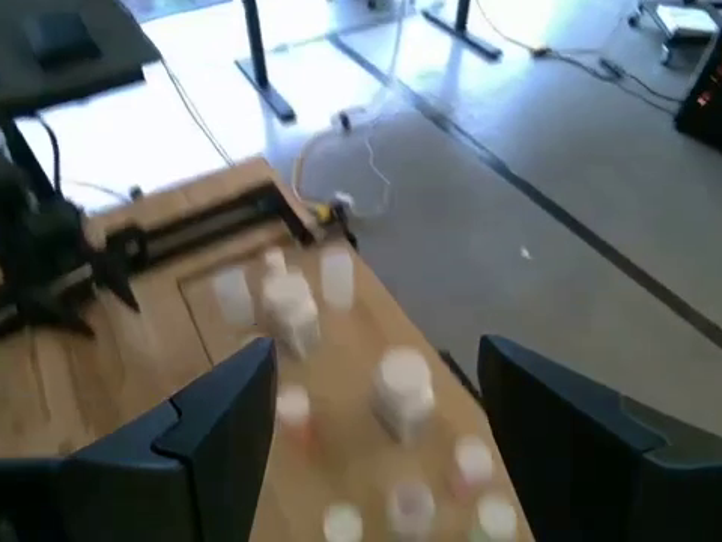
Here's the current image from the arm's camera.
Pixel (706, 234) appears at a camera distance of 2005 millimetres.
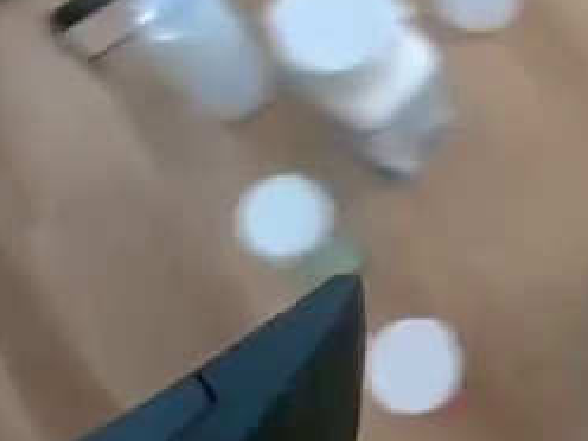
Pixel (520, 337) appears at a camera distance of 268 millimetres.
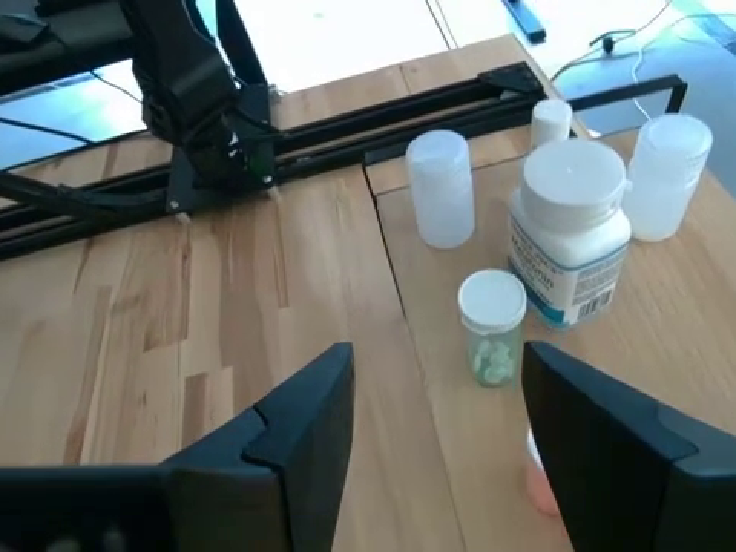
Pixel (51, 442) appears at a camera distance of 437 millimetres.
